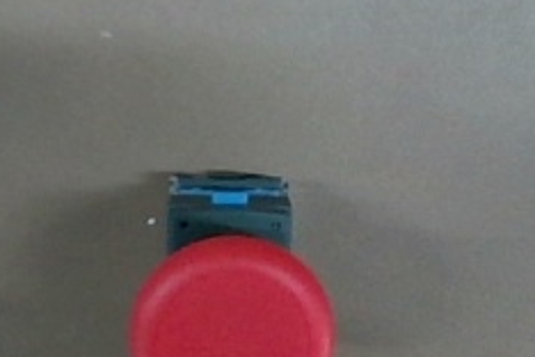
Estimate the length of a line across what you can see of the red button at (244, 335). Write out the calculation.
True size ≈ 3.8 cm
Endpoints: (129, 335), (334, 335)
Size in pixels = 334 - 129 = 205 px
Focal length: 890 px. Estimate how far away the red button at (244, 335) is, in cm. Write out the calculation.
Distance = focal length · true size / size in pixels = 890 · 3.8 / 205 = 16.5 cm
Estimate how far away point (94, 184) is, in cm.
23.4
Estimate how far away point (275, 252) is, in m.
0.166
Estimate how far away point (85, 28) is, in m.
0.228
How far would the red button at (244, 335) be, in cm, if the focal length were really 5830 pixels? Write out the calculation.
Distance = focal length · true size / size in pixels = 5830 · 3.8 / 205 = 108.1 cm
